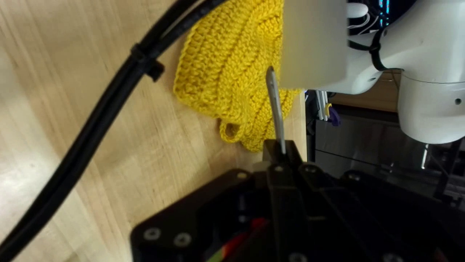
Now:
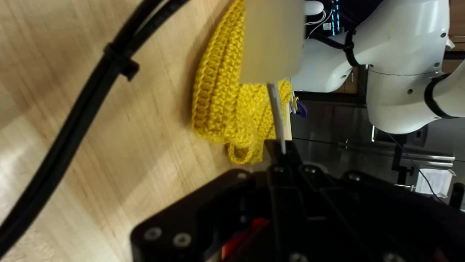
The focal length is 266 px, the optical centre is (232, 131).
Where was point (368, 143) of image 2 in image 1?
[418, 170]
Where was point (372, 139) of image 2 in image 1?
[423, 167]
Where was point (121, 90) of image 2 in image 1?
[102, 38]
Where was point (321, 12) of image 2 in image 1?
[365, 15]
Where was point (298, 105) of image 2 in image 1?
[330, 112]
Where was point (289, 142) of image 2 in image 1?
on the gripper
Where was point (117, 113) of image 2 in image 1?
[96, 60]
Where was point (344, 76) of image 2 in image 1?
[373, 79]
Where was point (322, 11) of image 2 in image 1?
[366, 14]
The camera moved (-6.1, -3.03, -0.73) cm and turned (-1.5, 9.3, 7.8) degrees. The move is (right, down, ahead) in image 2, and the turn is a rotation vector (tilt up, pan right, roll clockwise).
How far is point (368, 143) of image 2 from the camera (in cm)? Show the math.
Match in image 1: (418, 170)
Lens distortion: small
With the camera's turn undone = (418, 170) rotated by (1.5, -9.3, -7.8) degrees = (362, 139)
Shift in x = 362 − 368 = -6 px, too small to triangulate
Depth ≈ 299.0 cm
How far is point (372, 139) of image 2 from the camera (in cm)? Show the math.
Match in image 1: (423, 167)
Lens distortion: small
With the camera's turn undone = (423, 167) rotated by (1.5, -9.3, -7.8) degrees = (366, 136)
Shift in x = 366 − 372 = -6 px, too small to triangulate
Depth ≈ 295.7 cm
